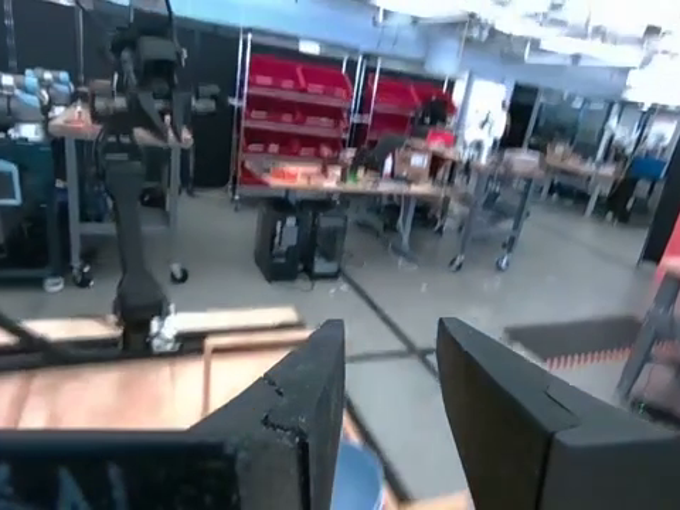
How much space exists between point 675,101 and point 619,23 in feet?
3.760

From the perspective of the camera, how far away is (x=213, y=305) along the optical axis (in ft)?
9.792

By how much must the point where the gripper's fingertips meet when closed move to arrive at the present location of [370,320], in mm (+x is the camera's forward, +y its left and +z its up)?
(2949, -192, -422)

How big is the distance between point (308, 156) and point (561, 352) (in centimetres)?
281.5

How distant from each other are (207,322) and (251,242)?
3040mm

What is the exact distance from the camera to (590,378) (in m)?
2.716

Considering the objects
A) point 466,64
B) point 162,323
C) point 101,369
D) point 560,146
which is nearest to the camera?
point 101,369

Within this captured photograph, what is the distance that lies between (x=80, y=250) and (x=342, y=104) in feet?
9.473

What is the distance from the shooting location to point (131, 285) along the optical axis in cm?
88.0

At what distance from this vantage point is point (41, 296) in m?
2.639

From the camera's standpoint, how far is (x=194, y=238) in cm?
402.7

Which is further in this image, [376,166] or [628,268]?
[628,268]

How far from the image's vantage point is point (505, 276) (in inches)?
162.28

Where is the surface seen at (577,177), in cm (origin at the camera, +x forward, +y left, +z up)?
(690.1, -361.6, 117.5)

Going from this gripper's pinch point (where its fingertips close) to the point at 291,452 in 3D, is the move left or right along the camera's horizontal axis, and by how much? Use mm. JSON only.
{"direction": "left", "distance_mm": 17}

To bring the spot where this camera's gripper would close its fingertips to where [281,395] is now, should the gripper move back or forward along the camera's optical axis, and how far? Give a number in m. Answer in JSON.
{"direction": "back", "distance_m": 0.042}

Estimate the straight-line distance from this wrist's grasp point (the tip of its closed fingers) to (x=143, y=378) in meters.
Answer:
0.896

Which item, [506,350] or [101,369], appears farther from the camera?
[101,369]

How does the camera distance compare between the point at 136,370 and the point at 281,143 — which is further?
the point at 281,143

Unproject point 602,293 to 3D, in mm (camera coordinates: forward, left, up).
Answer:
(4082, -2377, -353)

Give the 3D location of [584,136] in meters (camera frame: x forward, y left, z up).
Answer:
(6.218, -3.357, 1.624)

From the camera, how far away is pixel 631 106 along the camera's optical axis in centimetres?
598.7

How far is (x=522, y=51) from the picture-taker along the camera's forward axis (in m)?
5.636

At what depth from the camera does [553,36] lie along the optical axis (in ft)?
17.672

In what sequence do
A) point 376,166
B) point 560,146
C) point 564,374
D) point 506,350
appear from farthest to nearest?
point 560,146, point 376,166, point 564,374, point 506,350

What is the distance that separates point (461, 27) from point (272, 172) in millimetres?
3405

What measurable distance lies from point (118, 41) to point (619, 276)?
5.040 meters
